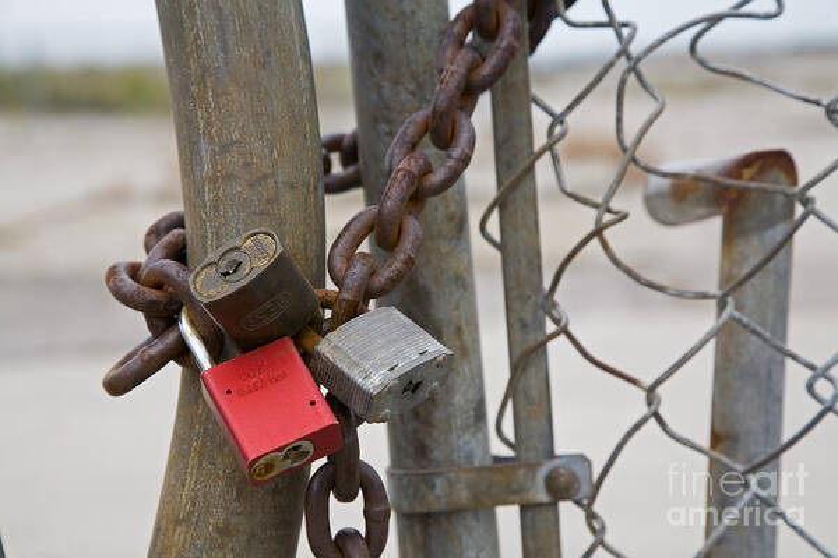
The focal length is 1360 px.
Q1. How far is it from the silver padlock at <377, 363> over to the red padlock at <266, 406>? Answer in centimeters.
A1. Approximately 4.5 cm.

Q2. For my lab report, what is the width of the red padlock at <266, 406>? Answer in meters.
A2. Approximately 0.041 m.

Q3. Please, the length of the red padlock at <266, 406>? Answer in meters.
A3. Approximately 0.075 m.

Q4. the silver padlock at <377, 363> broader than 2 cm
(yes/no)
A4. Yes.

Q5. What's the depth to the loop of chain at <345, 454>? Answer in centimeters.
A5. Approximately 54.1 cm.

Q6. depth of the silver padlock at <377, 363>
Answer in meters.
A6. Approximately 0.512 m.

